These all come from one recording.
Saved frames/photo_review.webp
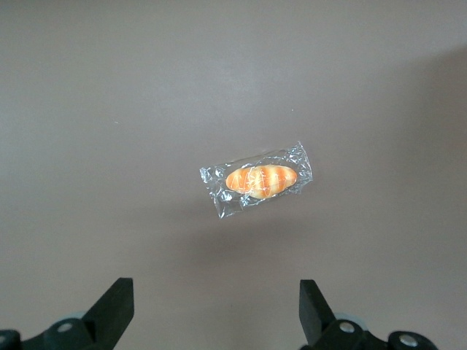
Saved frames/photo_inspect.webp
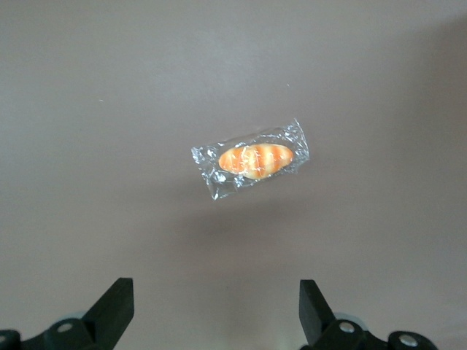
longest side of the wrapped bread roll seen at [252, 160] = 20.0 cm
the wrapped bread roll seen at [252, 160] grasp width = 8.6 cm
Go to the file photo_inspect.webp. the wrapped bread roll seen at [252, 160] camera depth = 49.3 cm
